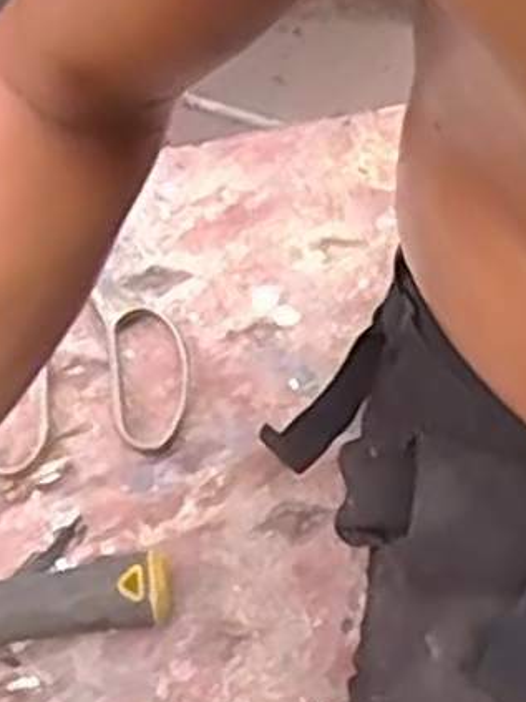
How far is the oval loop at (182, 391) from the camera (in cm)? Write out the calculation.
Opposite edges: (149, 307), (149, 456)
Physical size ≈ 8.0 cm
Size in pixels = 456 - 307 = 149 px
Focal length ≈ 1160 px
Depth = focal length * physical size / size in pixels = 1160 * 8.0 / 149 = 62.3 cm
